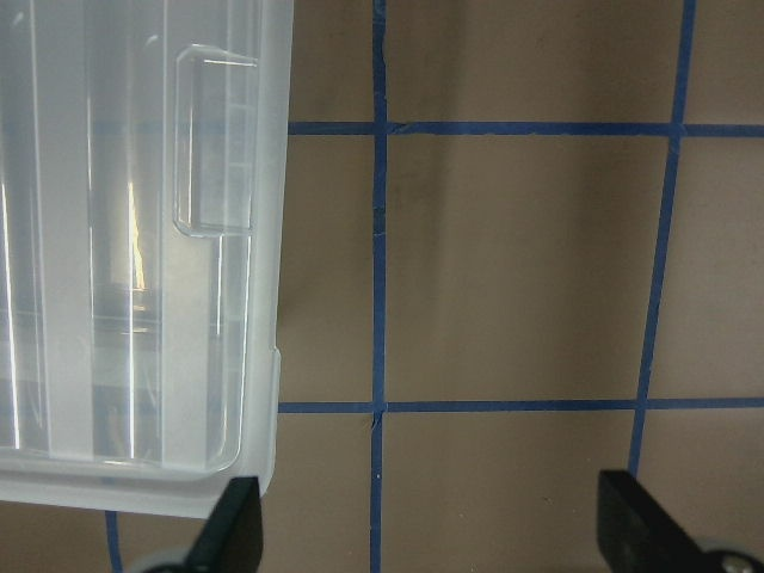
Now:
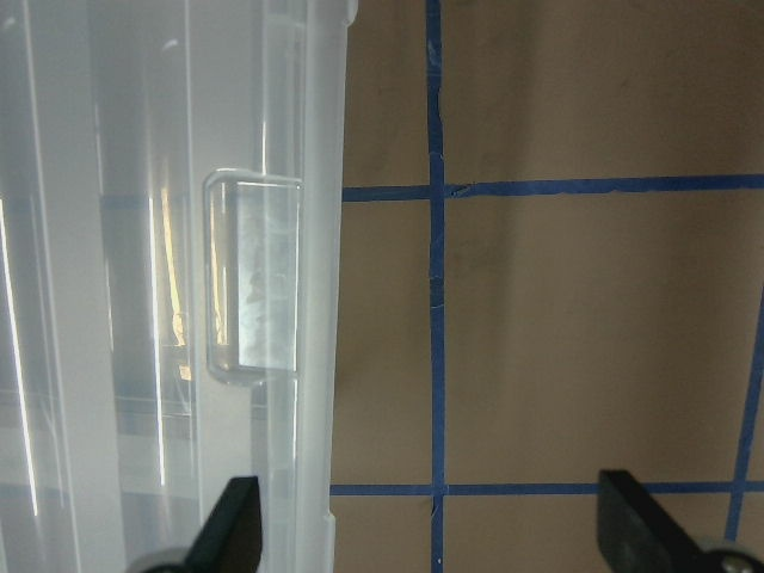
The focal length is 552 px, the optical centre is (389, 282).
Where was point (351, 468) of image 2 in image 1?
[299, 386]
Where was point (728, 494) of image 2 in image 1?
[633, 411]
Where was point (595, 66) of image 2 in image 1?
[517, 22]
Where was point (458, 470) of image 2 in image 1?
[396, 388]
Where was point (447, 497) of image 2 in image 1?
[385, 413]
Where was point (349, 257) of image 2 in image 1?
[300, 185]
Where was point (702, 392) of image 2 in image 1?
[609, 316]
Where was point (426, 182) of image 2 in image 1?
[371, 118]
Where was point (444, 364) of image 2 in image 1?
[385, 288]
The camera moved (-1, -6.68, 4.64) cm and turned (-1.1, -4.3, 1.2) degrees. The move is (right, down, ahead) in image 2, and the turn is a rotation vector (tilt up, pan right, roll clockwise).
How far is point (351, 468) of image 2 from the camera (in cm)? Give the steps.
Same point in image 1: (299, 386)
Lens distortion: small
With the camera's turn undone = (299, 386) rotated by (1.1, 4.3, -1.2) degrees = (343, 376)
Disparity in y = 376 - 468 = -92 px
Pixels from centre = 376 - 282 = 94 px
Depth = (focal length * move down - pixels from centre * move ahead) / disparity = (552 * (-6.68) - 94 * 4.64) / (-92) = (-3687.36 - 436.16) / (-92) = -4123.52 / (-92) = 44.8 cm
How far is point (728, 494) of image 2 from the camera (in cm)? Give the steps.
Same point in image 1: (633, 411)
Lens distortion: small
With the camera's turn undone = (633, 411) rotated by (1.1, 4.3, -1.2) degrees = (686, 399)
Disparity in y = 399 - 494 = -95 px
Pixels from centre = 399 - 282 = 117 px
Depth = (focal length * move down - pixels from centre * move ahead) / disparity = (552 * (-6.68) - 117 * 4.64) / (-95) = (-3687.36 - 542.88) / (-95) = -4230.24 / (-95) = 44.5 cm
